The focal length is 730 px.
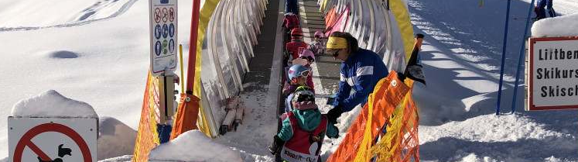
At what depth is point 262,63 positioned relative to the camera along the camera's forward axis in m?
13.3

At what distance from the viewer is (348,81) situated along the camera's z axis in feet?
23.2

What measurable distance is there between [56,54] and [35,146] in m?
14.8

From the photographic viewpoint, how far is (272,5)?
2191cm

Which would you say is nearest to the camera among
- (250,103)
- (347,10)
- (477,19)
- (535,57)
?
(535,57)

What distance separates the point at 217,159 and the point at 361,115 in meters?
1.75

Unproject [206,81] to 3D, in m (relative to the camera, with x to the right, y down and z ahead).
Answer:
(-1.04, 0.01, 9.26)

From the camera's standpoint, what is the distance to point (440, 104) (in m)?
9.16

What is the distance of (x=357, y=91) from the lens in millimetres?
6861

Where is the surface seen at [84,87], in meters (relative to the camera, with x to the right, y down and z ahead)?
(-3.90, 0.13, 13.87)

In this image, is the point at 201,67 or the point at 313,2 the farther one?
the point at 313,2

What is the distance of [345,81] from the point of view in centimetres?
710

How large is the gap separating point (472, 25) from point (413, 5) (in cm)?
535

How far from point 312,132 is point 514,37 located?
1075 cm

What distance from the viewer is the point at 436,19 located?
754 inches

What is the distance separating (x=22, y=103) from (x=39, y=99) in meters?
0.09

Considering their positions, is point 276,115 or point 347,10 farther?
point 347,10

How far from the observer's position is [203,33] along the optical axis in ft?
26.8

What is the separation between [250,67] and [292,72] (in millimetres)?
5471

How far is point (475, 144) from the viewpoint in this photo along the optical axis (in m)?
7.55

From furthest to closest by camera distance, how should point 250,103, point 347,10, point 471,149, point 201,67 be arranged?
point 347,10, point 250,103, point 201,67, point 471,149

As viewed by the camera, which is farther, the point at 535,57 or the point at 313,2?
the point at 313,2

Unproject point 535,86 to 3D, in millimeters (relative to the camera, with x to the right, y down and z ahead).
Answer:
(1299, 29, 3850)
